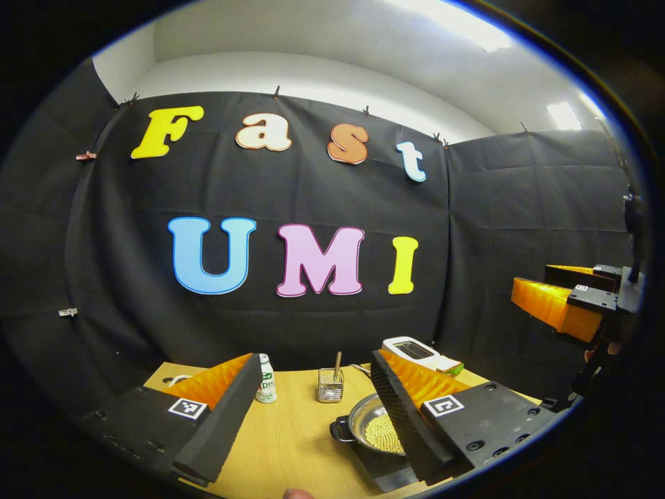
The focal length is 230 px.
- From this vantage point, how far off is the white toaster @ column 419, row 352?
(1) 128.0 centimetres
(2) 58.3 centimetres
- 2
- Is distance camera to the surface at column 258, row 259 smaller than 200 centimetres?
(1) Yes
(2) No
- 1
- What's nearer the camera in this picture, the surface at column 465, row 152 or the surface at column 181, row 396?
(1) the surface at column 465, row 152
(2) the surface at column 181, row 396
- 2
